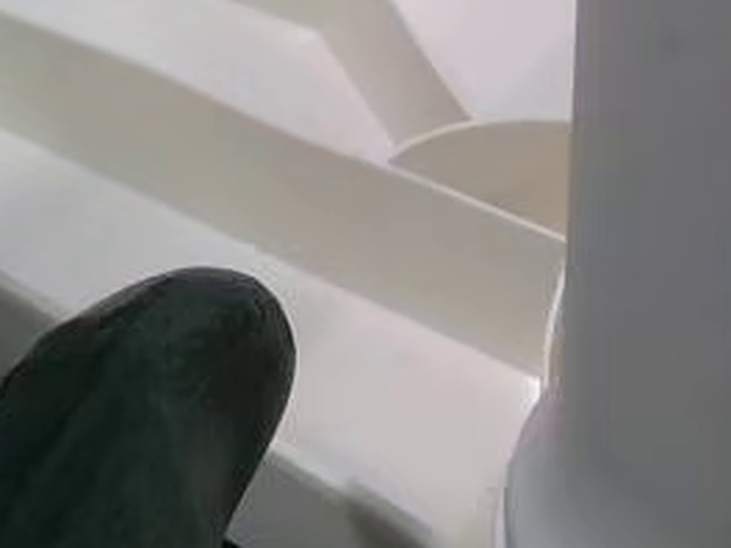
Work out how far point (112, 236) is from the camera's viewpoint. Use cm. 18.6 cm
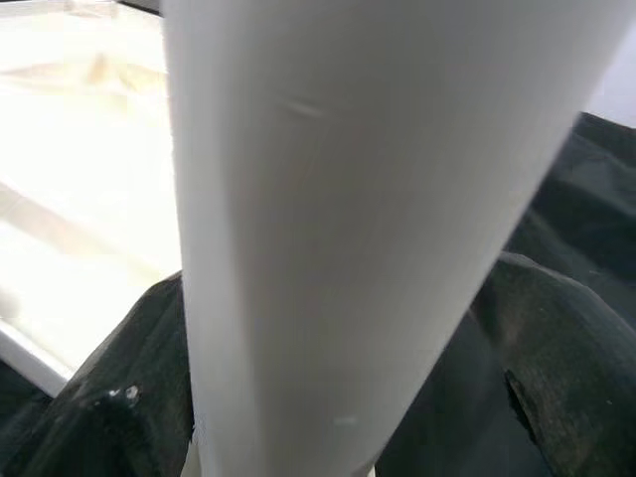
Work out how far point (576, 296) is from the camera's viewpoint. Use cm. 6.7 cm
